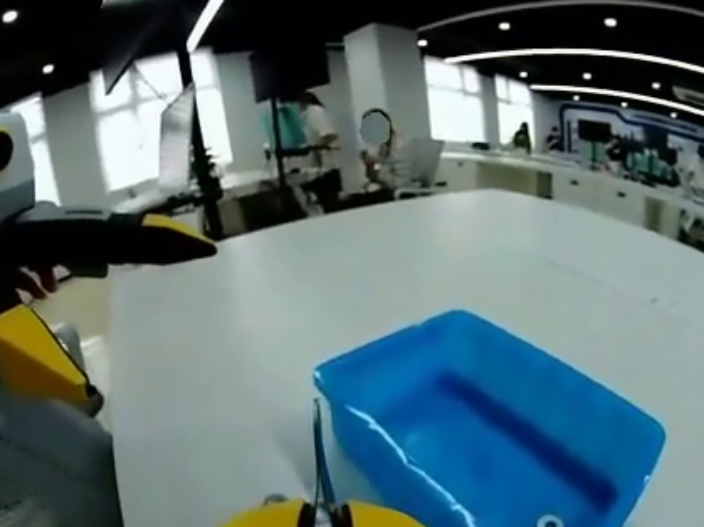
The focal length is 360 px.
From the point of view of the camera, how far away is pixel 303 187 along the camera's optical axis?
7.682ft

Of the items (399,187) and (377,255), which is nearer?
(377,255)

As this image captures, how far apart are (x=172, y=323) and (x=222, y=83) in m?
4.070

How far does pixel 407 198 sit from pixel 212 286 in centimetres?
177.8

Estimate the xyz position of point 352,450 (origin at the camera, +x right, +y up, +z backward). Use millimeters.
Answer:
(1, -104, -179)

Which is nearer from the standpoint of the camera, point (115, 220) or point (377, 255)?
point (115, 220)

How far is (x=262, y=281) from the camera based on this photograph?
0.468 m

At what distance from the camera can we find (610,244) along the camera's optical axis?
0.577 meters

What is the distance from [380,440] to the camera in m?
0.146

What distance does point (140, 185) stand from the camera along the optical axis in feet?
10.825

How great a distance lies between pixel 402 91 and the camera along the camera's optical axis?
3.574 m

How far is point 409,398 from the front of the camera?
0.223 metres

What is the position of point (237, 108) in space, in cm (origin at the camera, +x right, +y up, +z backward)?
(-126.0, 186.5, -371.0)

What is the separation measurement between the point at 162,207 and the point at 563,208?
1.001 m

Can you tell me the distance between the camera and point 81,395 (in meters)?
0.078

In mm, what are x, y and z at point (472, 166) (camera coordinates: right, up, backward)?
(1040, 863, -2877)

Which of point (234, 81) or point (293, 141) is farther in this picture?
point (234, 81)

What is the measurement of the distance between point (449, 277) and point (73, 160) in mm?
4055

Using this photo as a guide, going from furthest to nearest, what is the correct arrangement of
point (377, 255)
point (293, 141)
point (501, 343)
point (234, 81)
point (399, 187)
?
1. point (234, 81)
2. point (399, 187)
3. point (293, 141)
4. point (377, 255)
5. point (501, 343)

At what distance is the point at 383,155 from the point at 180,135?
1585 millimetres

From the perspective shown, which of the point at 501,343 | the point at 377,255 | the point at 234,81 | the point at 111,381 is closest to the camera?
the point at 501,343

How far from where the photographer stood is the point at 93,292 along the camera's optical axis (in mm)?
2555

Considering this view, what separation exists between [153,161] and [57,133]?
4.031 feet
